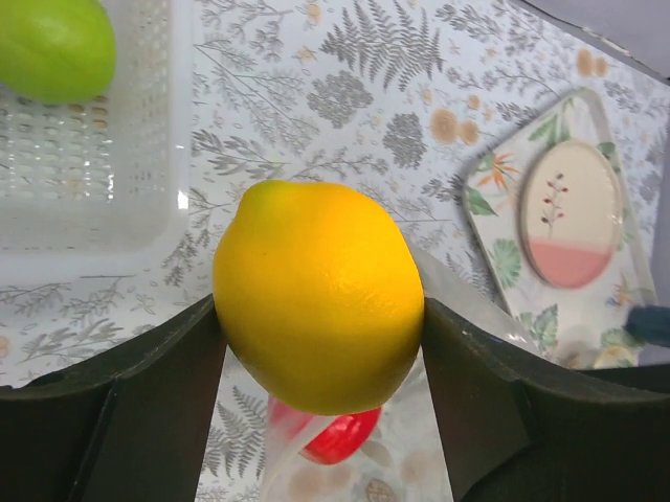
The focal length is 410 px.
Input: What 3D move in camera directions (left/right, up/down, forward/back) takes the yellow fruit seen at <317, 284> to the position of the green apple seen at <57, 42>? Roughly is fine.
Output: 157 mm left, 135 mm up, 123 mm forward
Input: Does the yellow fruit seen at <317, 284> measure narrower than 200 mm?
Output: yes
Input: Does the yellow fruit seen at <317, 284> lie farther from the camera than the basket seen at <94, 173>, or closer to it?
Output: closer
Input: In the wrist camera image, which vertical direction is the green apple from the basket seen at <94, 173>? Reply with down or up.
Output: up
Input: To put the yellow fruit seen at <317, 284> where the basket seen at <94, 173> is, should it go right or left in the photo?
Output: left
